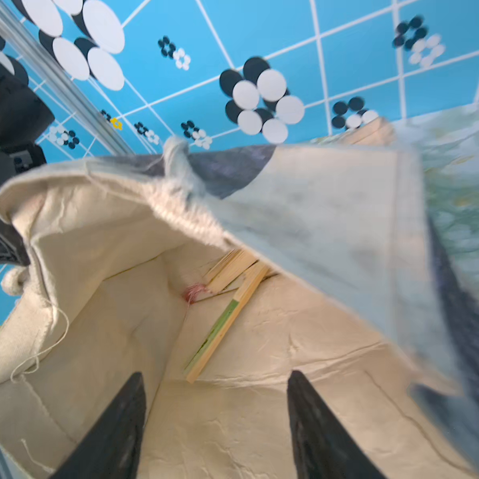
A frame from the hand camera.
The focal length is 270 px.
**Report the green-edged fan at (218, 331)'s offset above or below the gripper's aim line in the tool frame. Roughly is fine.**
It's 19cm down.

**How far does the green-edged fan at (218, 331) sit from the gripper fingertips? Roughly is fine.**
The gap is 29cm.

